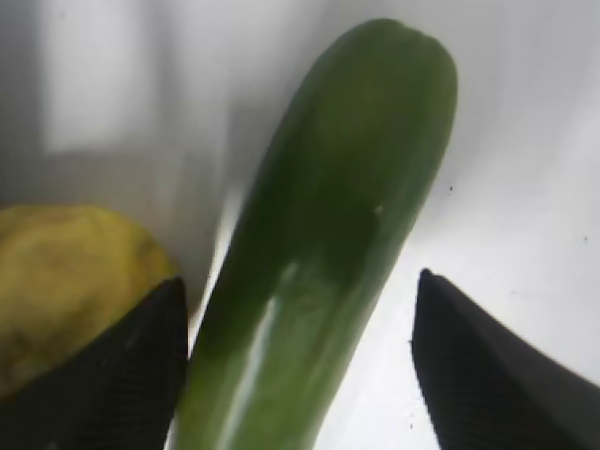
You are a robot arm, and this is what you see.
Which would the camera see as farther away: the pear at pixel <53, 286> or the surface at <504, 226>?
the surface at <504, 226>

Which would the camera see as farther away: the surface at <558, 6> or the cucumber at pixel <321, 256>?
the surface at <558, 6>

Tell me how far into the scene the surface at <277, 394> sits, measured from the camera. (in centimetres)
11.2 cm

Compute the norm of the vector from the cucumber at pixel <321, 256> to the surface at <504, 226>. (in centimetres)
7.8 cm

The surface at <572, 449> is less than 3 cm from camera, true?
no

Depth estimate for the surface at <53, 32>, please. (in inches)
5.9 in

